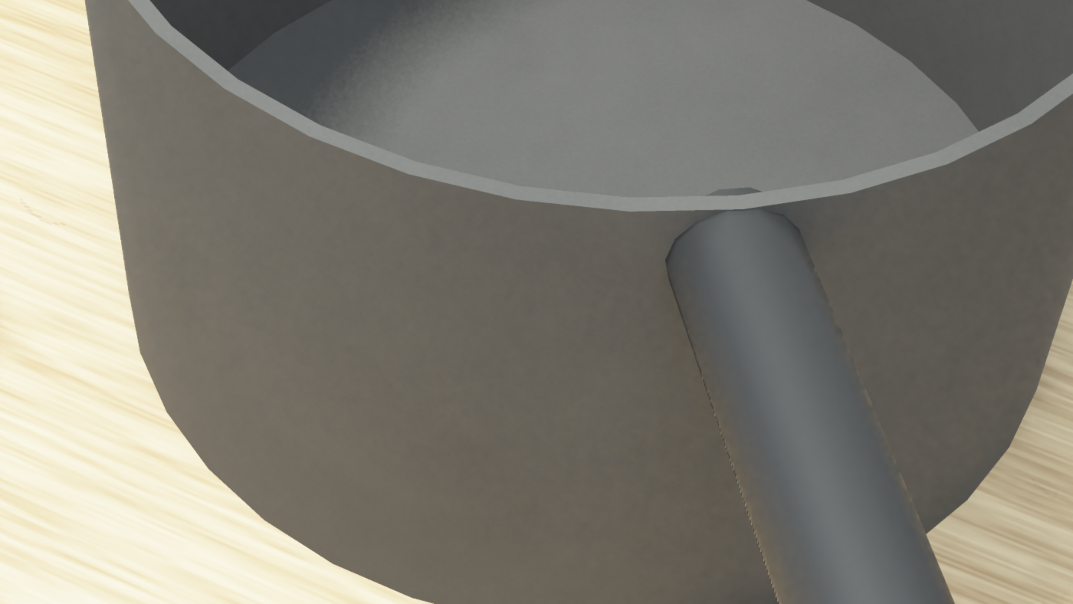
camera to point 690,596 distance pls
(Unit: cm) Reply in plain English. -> It's 47.8 cm away.
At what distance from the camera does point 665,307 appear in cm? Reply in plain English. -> About 41.4 cm from the camera.
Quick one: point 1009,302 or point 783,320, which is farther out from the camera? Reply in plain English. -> Point 1009,302 is further away.
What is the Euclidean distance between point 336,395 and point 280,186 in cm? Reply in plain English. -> I'd say 4.8 cm.
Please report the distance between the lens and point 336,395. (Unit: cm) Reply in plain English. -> Around 45.1 cm.
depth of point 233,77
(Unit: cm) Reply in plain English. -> The camera is 41.3 cm from point 233,77.
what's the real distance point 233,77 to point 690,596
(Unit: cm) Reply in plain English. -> About 13.5 cm apart.
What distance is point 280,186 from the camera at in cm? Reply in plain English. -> Around 41.9 cm.
